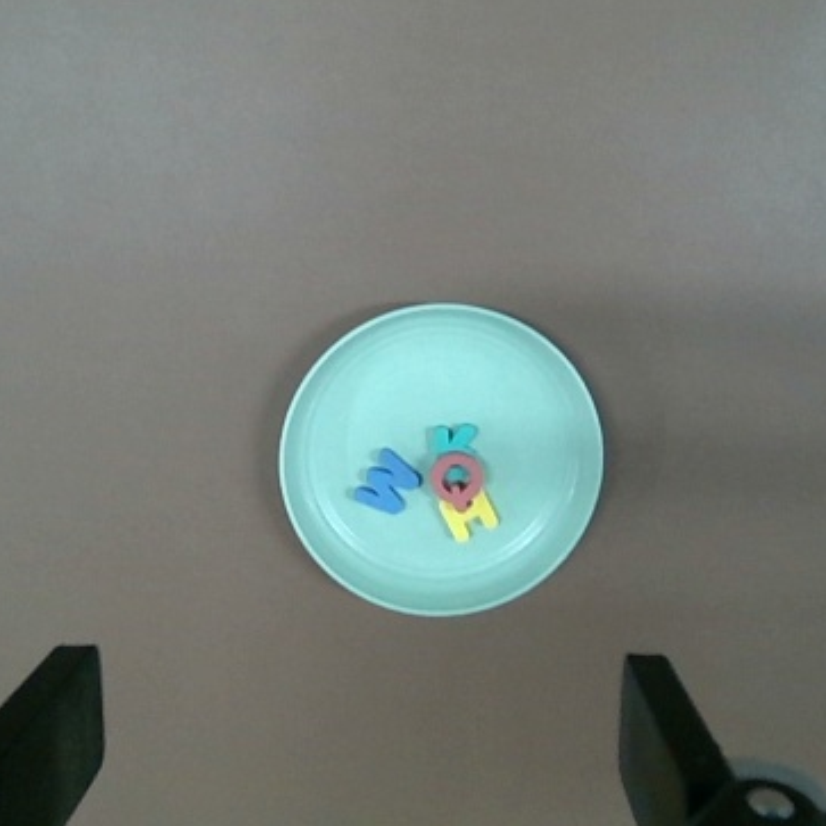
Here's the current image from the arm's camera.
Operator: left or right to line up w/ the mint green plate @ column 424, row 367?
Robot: right
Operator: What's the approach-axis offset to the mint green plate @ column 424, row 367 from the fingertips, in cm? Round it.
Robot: 39 cm
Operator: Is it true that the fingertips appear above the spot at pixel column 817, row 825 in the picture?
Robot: yes
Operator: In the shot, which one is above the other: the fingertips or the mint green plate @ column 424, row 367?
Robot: the mint green plate @ column 424, row 367
